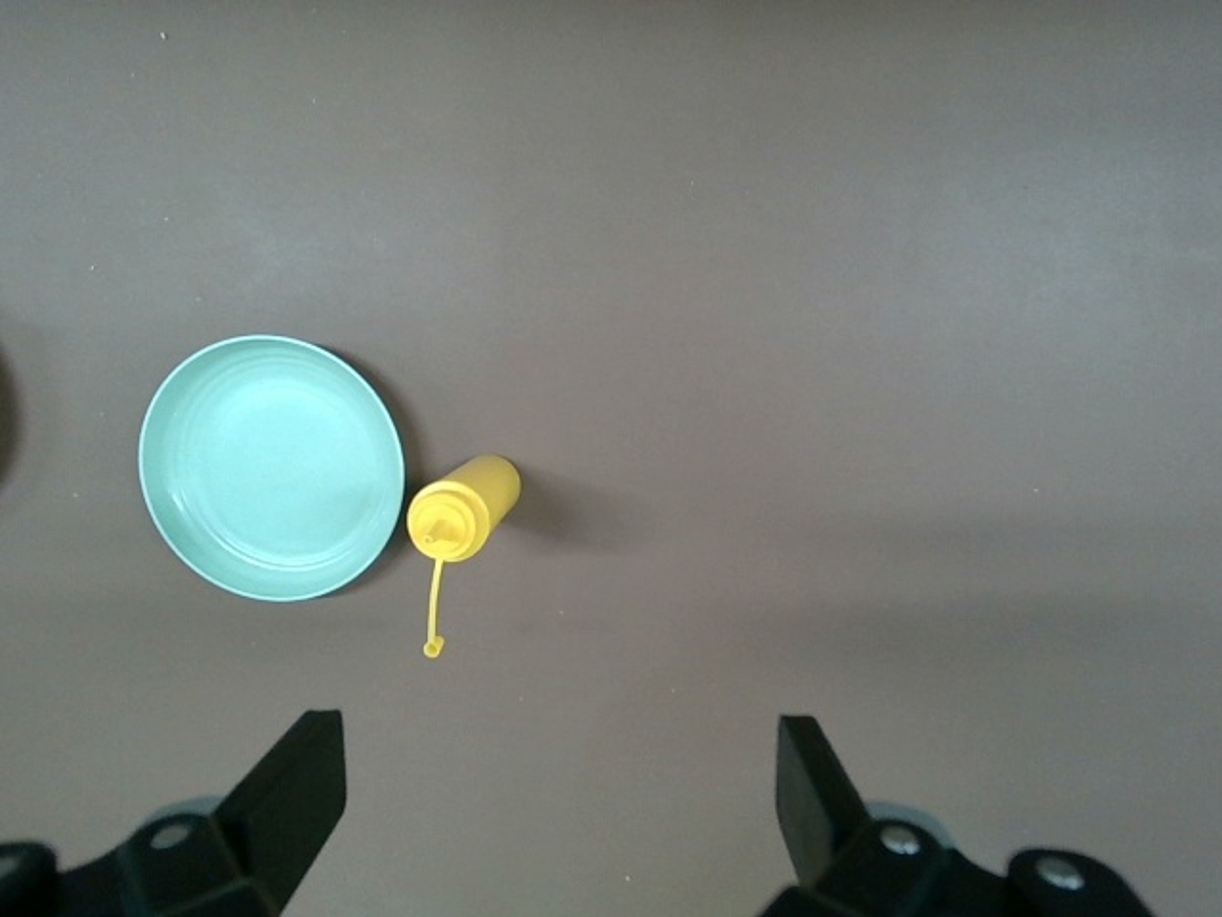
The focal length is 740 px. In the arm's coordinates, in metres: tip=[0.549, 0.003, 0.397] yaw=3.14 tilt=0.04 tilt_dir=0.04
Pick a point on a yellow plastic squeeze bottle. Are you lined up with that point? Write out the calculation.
Yellow plastic squeeze bottle: at (461, 507)
Spot straight below the gripper: (615, 479)
Gap right in the image: about -0.082 m
Gap up in the image: about 0.006 m (measured in the arm's xy plane; from this camera angle, the point appears below the landing spot)
Image right, in the arm's axes = (cos(yaw), sin(yaw)) = (cos(3.14), sin(3.14)) = (-1.000, 0.002)
Image up, in the arm's axes = (-sin(yaw), cos(yaw)) = (-0.002, -1.000)
Move = gap right * image right + gap up * image up = -0.082 * (-1.000, 0.002) + 0.006 * (-0.002, -1.000) = (0.082, -0.006) m
Target = tip + move = (0.549, 0.003) + (0.082, -0.006) = (0.631, -0.003) m
Length of the move = sqrt(0.082^2 + (-0.006)^2) = 0.082 m
Lined up (within 0.02 m)? 0.082 >= 0.02, so no
